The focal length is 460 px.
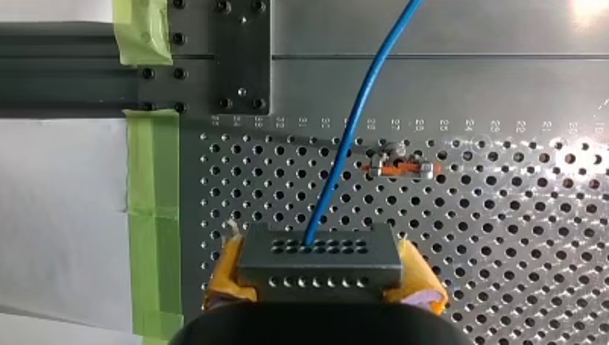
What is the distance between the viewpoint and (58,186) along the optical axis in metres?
0.447

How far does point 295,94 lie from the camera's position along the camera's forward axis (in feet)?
1.311

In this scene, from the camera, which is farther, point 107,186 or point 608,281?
point 107,186

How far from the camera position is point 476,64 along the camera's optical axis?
1.225 ft

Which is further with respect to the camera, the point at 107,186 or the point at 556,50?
the point at 107,186

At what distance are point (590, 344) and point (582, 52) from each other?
0.791ft

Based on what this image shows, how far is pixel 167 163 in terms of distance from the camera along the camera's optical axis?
42.4cm

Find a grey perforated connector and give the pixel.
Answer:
(319,257)

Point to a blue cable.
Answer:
[348, 137]

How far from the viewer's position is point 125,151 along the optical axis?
1.413ft

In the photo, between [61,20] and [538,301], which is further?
[61,20]

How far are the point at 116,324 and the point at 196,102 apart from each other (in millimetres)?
232

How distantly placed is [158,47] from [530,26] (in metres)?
0.311

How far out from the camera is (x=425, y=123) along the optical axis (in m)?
0.384

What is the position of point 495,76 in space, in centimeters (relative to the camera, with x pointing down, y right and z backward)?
(-7.7, 15.5, -37.2)

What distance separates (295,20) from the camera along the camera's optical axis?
39.4 cm

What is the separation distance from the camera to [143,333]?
444 mm

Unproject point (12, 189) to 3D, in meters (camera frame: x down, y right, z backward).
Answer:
(0.017, -0.286, -0.456)
